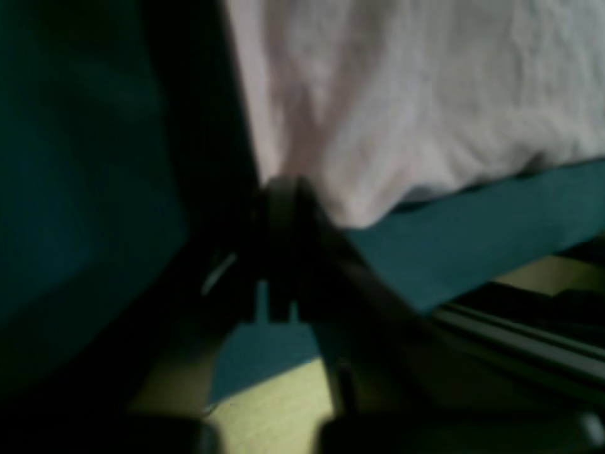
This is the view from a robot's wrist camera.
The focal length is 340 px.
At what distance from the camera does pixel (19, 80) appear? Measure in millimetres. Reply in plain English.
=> The camera sees pixel (19, 80) at a depth of 85 mm.
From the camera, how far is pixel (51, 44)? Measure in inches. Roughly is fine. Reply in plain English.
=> The camera is separated from pixel (51, 44) by 3 in.
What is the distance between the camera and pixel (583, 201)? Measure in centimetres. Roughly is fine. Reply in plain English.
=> The camera is separated from pixel (583, 201) by 24 cm.
